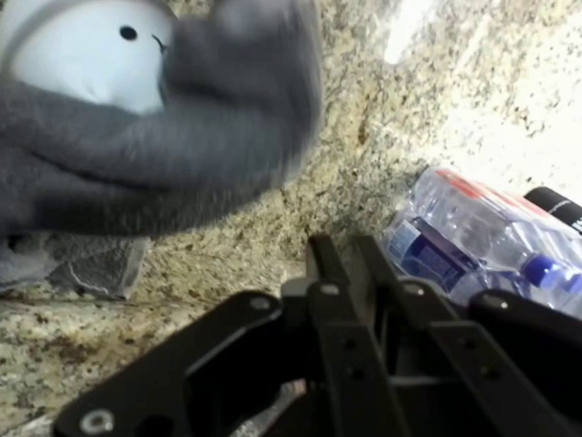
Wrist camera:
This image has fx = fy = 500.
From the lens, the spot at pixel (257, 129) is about 0.215 m away.
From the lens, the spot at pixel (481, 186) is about 0.596 m away.
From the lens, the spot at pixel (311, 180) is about 0.531 m away.
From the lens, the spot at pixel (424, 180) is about 0.600 m away.
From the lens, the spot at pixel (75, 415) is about 0.083 m away.
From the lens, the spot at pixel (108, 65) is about 0.241 m away.
